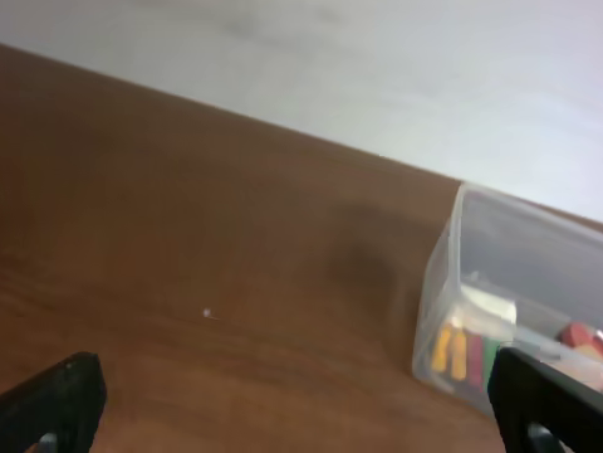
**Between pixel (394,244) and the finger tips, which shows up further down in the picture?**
the finger tips

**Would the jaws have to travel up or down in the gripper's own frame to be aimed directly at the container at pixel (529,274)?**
down

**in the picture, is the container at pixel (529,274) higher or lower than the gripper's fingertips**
higher

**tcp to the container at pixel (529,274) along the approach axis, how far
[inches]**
11.2 inches

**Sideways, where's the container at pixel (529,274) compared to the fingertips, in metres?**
0.236 metres to the right

